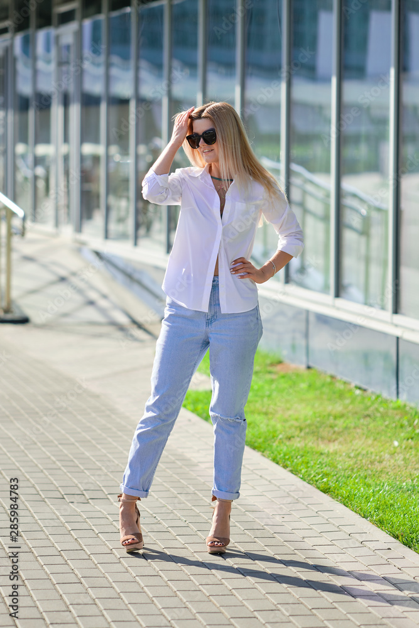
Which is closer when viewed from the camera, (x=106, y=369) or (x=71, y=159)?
(x=106, y=369)

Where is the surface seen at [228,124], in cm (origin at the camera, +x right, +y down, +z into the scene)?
(8, -80, 653)

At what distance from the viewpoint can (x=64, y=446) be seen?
32.4 ft

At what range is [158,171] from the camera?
6.60 meters

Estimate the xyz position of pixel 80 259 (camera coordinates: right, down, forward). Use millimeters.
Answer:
(-1906, -810, 22722)

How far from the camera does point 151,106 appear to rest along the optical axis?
68.3 feet

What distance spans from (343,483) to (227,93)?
930 cm

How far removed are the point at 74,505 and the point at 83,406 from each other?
13.5ft

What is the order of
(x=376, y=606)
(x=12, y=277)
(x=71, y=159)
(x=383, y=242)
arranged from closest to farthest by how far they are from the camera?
(x=376, y=606) → (x=383, y=242) → (x=12, y=277) → (x=71, y=159)

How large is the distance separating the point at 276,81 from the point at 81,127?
401 inches

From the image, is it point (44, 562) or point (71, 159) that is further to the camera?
point (71, 159)

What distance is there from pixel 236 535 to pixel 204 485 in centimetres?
141

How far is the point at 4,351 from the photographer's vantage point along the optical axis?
1563 centimetres

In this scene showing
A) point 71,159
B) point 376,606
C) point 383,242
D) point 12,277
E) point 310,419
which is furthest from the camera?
point 71,159

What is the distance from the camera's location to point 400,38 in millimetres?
12338

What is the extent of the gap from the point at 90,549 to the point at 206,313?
3.88ft

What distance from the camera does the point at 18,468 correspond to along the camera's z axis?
896 cm

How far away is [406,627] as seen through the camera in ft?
18.8

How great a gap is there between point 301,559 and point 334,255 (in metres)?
7.40

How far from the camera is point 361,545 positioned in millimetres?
7174

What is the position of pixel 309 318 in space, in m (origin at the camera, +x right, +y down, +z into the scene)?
(0.94, 0.04, 14.49)

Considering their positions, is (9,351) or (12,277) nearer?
(9,351)

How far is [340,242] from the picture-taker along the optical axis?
1414cm
